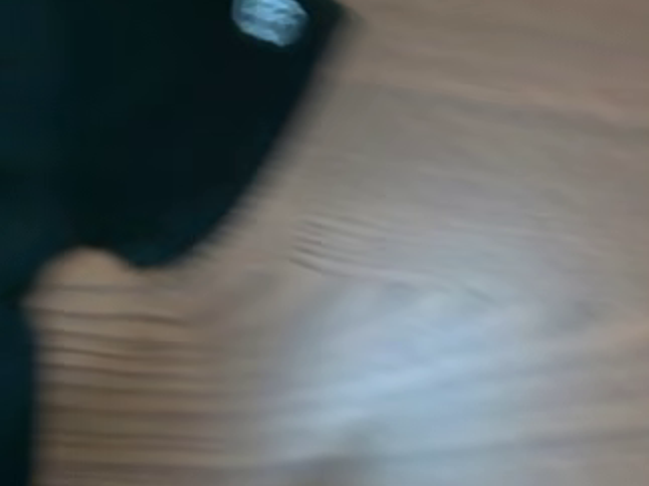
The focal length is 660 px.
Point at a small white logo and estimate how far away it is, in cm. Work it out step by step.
Pixel: (268, 13)
Edges: (234, 3), (301, 29)
Span in the image = √((301 − 234)² + (29 − 3)²) = 72 px
True span ≈ 3.0 cm
Distance from the camera = focal length × true span ÷ span in the image = 660 × 3.0 ÷ 72 = 27.5 cm
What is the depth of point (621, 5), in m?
0.32
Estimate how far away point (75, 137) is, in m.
0.25
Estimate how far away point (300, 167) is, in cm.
27.9
